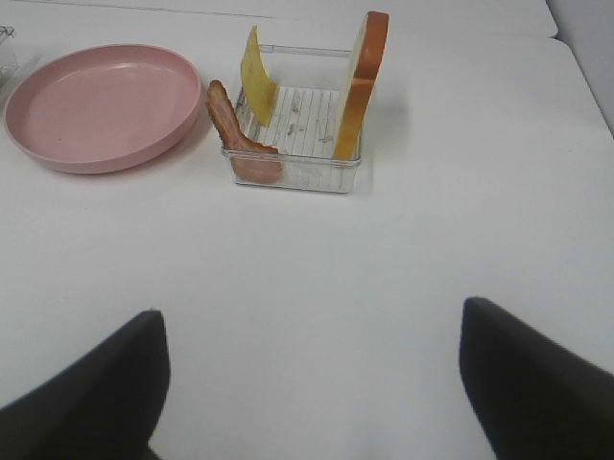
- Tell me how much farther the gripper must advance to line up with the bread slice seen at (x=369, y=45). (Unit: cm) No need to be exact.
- It's 32 cm.
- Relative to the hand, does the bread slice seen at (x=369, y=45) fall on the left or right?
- The answer is right.
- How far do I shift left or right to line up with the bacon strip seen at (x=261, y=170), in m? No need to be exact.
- Estimate: 0.04 m left.
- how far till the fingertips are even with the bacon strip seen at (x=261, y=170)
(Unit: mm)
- Looks like 344 mm.
